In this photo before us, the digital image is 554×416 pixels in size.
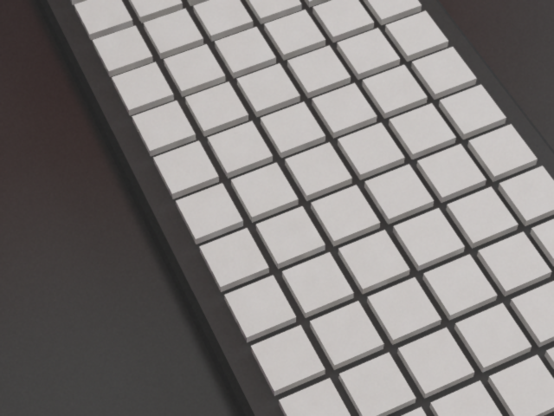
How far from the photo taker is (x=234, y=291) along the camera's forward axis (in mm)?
355

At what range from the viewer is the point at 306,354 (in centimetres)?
34.2

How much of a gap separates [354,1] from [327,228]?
98 millimetres

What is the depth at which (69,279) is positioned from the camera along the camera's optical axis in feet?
1.239

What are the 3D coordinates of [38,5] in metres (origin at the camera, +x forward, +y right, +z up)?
(0.442, -0.089, 0.075)

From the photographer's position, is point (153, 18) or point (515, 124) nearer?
point (515, 124)

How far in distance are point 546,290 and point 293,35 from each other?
0.128 m

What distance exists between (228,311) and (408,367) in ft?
0.182

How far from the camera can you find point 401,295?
13.90 inches

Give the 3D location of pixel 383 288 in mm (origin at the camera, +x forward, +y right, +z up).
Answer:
(358, 32, -24)

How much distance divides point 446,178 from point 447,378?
0.232 feet

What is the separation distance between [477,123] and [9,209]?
15.7 centimetres

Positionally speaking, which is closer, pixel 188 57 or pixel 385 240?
pixel 385 240

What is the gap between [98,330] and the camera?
367 millimetres

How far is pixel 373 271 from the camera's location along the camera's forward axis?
358mm

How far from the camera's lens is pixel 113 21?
0.419 metres

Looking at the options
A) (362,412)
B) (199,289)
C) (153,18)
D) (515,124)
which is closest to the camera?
(362,412)

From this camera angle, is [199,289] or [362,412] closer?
[362,412]

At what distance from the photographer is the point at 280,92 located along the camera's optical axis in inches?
15.72

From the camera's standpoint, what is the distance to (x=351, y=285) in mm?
359

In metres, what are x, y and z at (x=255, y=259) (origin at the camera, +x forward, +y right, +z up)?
(0.361, -0.006, -0.016)

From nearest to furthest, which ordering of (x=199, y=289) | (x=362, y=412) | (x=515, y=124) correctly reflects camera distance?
(x=362, y=412), (x=199, y=289), (x=515, y=124)

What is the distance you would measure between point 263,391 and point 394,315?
0.045 m
